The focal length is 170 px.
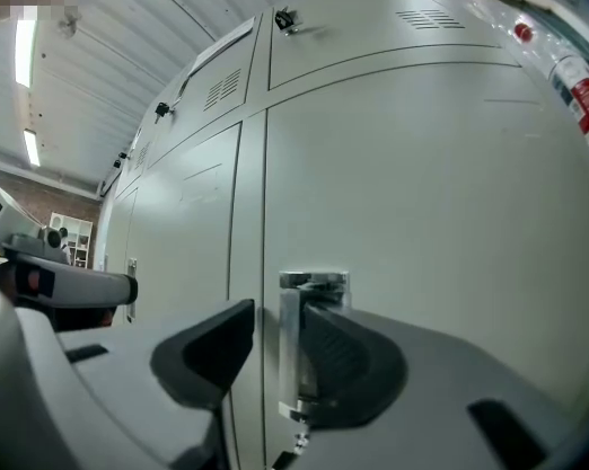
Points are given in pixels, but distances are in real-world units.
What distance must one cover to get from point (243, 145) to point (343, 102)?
9.6 cm

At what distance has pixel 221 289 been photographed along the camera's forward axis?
0.132 m

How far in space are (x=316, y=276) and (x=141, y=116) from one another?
2465 mm

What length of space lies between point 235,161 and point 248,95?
0.086m

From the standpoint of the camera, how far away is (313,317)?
94mm

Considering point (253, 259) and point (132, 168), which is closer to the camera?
point (253, 259)

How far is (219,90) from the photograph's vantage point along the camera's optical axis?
0.594 ft

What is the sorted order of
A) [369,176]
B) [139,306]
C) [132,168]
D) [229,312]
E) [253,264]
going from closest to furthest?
[229,312] → [369,176] → [253,264] → [139,306] → [132,168]

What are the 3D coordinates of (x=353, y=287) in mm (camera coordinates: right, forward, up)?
(40, 110, -36)

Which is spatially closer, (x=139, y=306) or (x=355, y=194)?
(x=355, y=194)

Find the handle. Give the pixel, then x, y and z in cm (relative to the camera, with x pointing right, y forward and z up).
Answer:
(308, 284), at (0.9, 10.9, -3.2)

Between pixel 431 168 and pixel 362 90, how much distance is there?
83 millimetres

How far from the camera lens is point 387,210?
0.305ft

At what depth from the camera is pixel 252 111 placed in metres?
0.143

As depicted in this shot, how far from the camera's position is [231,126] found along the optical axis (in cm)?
15.1

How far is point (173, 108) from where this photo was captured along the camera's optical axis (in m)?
0.260

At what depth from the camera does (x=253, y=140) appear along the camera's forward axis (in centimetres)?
13.8

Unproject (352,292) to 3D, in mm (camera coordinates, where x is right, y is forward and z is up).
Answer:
(39, 110, -39)
